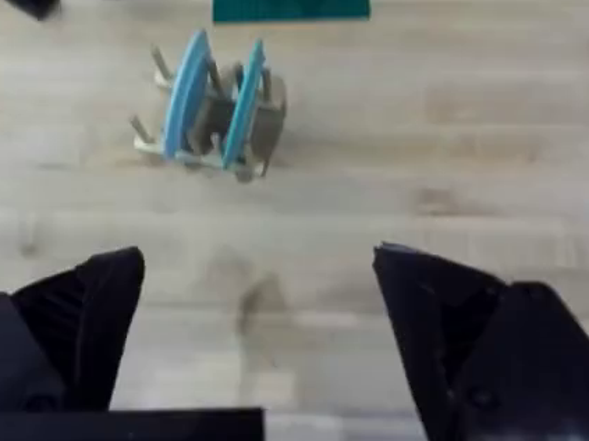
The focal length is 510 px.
Ranking point (31,156) and the teal plate at (248,84) by distance from the camera, which comes out farther?
Point (31,156)
nearer the camera? the light blue plate at (185,78) or the dish rack at (209,111)
The light blue plate
How far does point (304,366) lie from the point of view of this shot in mm?
450 millimetres
how far is the dish rack at (209,111) from the teal plate at (248,84) in real life
Give it in mm.
125 millimetres
What depth does the camera see point (539,9) at in mm?
527 millimetres
Depth of point (169,259) from the viewer in mm?
466 millimetres
